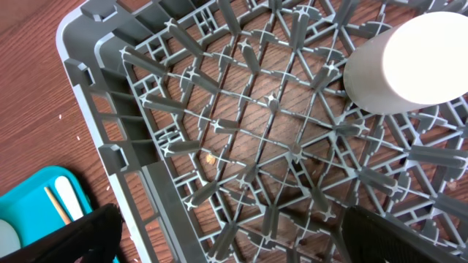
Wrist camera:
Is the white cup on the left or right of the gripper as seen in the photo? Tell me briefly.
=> Right, I think.
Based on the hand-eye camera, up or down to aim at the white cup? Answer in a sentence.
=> Shift up.
